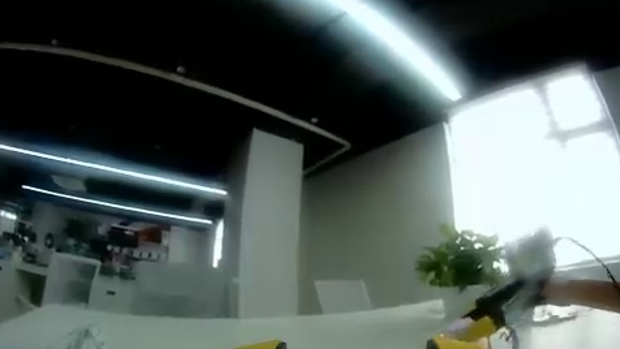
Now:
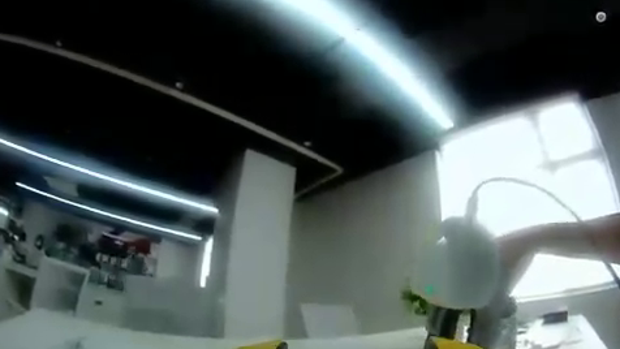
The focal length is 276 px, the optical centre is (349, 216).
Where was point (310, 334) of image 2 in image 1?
[324, 310]
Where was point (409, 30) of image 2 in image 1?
[414, 3]
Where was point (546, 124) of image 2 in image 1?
[554, 95]
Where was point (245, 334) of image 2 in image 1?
[260, 312]
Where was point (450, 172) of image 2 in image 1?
[459, 145]
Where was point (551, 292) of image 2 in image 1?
[565, 264]
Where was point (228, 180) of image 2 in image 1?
[236, 162]
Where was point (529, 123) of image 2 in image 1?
[537, 94]
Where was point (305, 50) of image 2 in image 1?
[307, 27]
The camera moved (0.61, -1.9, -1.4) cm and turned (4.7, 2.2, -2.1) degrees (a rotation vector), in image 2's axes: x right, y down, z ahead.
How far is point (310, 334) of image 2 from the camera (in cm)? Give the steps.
Same point in image 1: (324, 310)
Lens distortion: too large to triangulate
Depth by eye ≈ 136.4 cm
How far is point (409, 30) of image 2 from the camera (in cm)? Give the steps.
Same point in image 1: (414, 3)
Lens distortion: too large to triangulate
Depth by eye ≈ 168.8 cm
